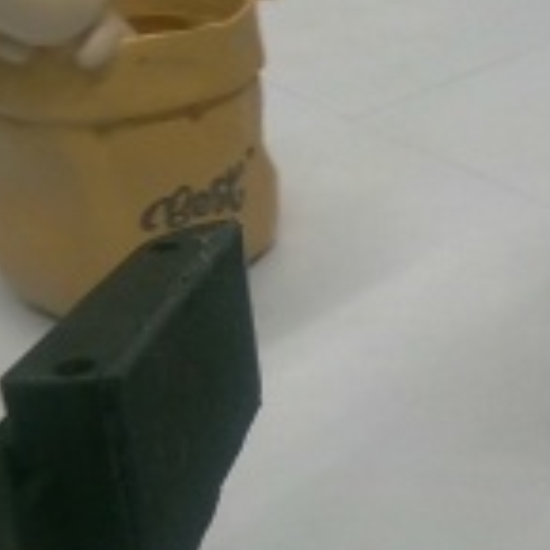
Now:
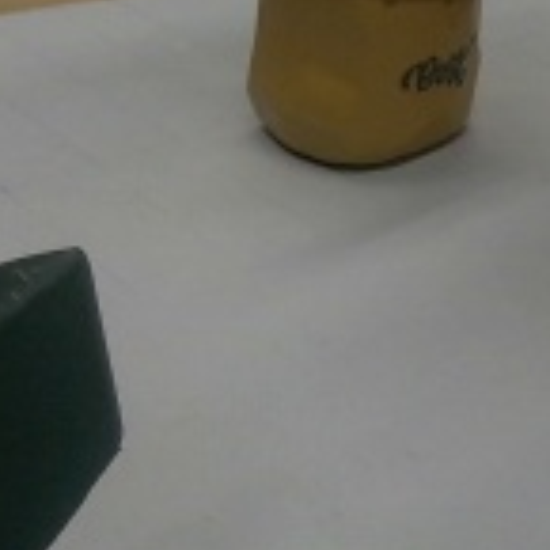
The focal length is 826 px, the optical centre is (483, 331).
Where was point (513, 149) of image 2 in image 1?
[327, 274]
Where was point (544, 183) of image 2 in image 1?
[352, 325]
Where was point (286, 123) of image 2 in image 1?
[14, 274]
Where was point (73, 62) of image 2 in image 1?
out of view
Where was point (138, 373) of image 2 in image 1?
out of view
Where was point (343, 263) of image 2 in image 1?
hidden
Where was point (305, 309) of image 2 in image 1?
out of view
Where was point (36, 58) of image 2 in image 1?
out of view
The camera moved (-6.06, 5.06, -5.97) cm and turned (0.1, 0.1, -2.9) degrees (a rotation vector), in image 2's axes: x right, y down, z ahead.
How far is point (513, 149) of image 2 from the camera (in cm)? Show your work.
Same point in image 1: (327, 274)
Lens distortion: small
Without the rotation = (327, 274) rotated by (-0.1, -0.1, 2.9) degrees = (329, 268)
Parallax in x = 329 - 513 = -184 px
Pixels from centre = 329 - 483 = -154 px
Depth = (focal length * move right - pixels from centre * move ahead) / parallax = (826 * (-6.06) - (-154) * (-5.97)) / (-184) = (-5005.56 - 919.38) / (-184) = -5924.94 / (-184) = 32.2 cm
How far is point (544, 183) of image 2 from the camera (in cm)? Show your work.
Same point in image 1: (352, 325)
Lens distortion: small
Without the rotation = (352, 325) rotated by (-0.1, -0.1, 2.9) degrees = (351, 320)
Parallax in x = 351 - 544 = -193 px
Pixels from centre = 351 - 483 = -132 px
Depth = (focal length * move right - pixels from centre * move ahead) / parallax = (826 * (-6.06) - (-132) * (-5.97)) / (-193) = (-5005.56 - 788.04) / (-193) = -5793.6 / (-193) = 30.0 cm
